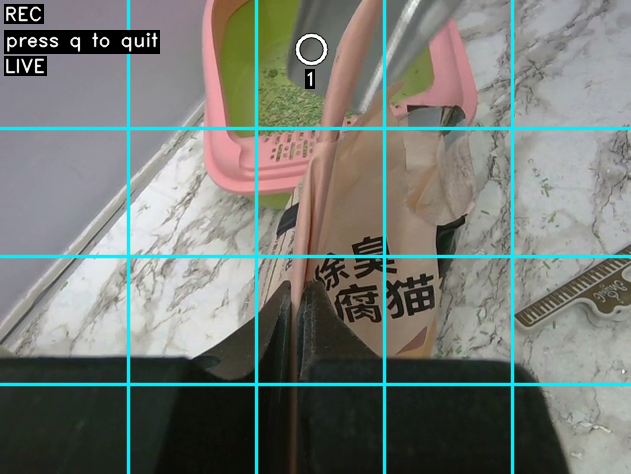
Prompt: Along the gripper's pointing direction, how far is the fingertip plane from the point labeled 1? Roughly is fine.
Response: Around 133 millimetres.

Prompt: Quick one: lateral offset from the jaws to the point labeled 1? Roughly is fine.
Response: 4 millimetres right.

